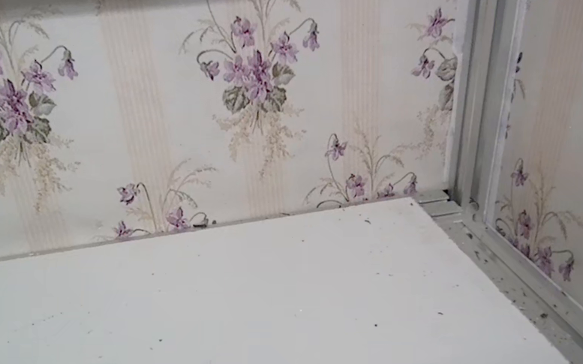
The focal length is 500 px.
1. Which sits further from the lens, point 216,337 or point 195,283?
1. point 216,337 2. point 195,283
2
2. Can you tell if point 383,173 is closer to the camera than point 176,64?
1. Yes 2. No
2
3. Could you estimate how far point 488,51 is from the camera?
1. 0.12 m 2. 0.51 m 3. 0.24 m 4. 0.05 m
2
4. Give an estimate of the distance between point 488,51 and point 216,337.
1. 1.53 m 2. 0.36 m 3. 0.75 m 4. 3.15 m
2
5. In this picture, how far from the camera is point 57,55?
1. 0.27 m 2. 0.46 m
2
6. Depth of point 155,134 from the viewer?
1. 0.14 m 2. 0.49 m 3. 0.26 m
2
